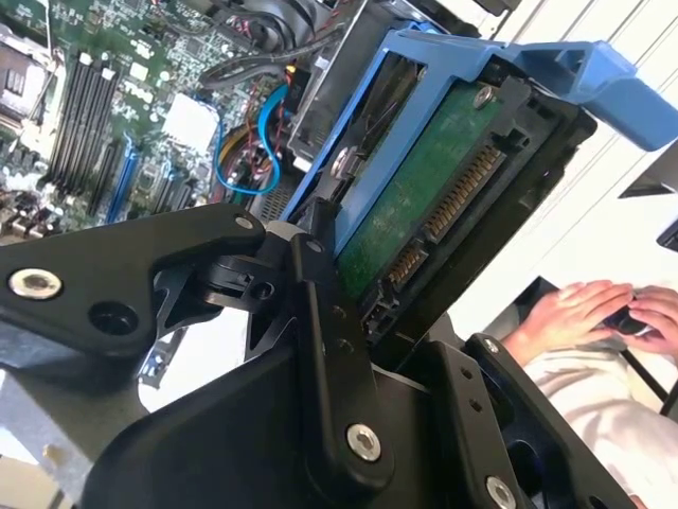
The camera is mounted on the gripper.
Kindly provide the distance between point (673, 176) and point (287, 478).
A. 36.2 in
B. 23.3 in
B

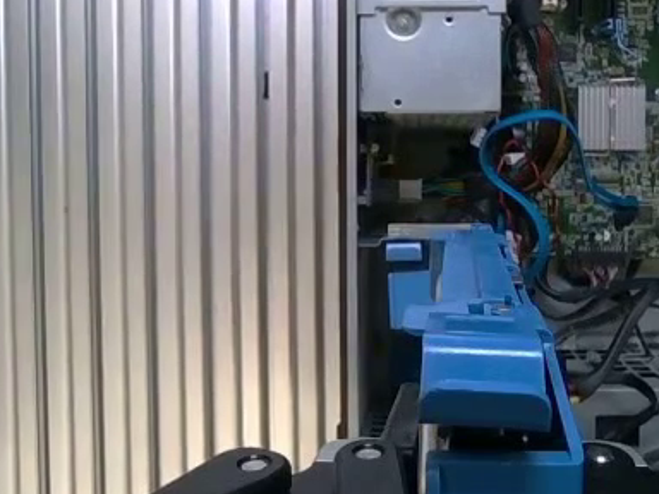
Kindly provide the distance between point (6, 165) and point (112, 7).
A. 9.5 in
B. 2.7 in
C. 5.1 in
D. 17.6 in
C

